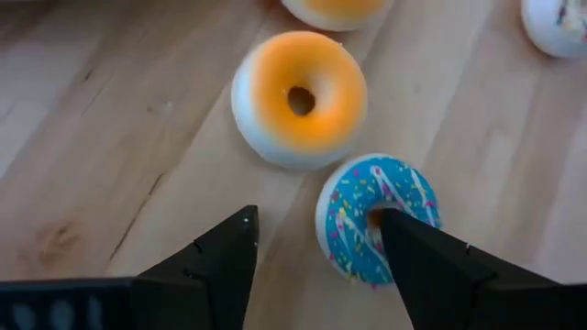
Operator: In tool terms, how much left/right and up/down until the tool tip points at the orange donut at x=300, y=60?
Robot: left: 0.9 centimeters, then up: 5.5 centimeters
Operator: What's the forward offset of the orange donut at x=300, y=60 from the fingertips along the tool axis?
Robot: 0.7 centimeters
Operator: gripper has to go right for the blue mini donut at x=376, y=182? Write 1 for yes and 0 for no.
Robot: 1
